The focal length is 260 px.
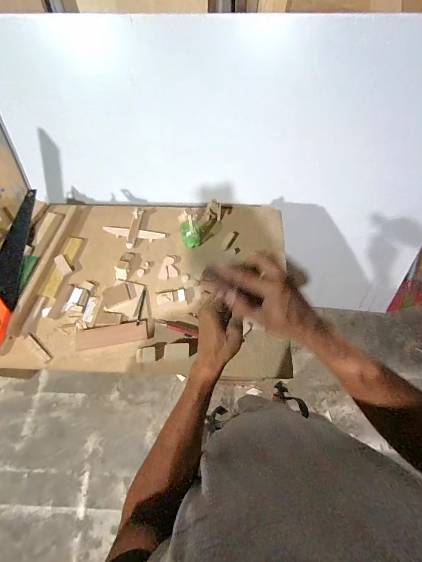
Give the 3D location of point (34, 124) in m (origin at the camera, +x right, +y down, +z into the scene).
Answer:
(-0.725, -0.644, 1.074)

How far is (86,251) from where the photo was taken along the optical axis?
0.82m

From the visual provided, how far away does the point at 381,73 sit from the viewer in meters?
0.95

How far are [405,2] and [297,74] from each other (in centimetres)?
43.9

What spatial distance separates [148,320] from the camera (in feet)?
2.40

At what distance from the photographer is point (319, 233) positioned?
1273 millimetres

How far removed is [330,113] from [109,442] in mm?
1810

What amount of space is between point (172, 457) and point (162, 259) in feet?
1.82

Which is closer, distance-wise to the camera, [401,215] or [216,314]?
[216,314]

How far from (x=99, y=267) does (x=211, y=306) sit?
531 millimetres

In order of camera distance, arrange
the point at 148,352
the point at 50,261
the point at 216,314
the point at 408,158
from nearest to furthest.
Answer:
the point at 216,314
the point at 148,352
the point at 50,261
the point at 408,158

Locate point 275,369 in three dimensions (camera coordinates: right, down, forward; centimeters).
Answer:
(17.1, 23.3, 68.9)

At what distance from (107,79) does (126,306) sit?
2.917ft

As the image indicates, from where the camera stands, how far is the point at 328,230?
4.087ft

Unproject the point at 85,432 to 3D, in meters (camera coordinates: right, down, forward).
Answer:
(-0.626, 0.755, 1.299)

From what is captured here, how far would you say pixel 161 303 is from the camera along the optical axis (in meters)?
0.73

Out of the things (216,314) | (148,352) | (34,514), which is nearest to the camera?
(216,314)

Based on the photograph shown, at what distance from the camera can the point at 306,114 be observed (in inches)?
43.43

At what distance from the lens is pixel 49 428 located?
4.340 feet

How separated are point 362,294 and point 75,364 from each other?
55.78 inches

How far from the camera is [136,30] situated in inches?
34.71

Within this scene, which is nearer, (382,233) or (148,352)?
(148,352)

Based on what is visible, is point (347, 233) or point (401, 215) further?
point (347, 233)
